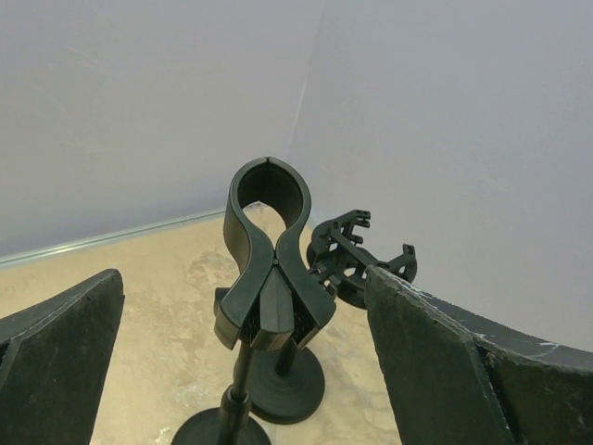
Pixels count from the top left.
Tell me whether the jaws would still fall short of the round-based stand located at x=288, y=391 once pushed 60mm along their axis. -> Yes.
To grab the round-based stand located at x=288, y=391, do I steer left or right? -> Right.
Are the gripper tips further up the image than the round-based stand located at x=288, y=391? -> Yes.
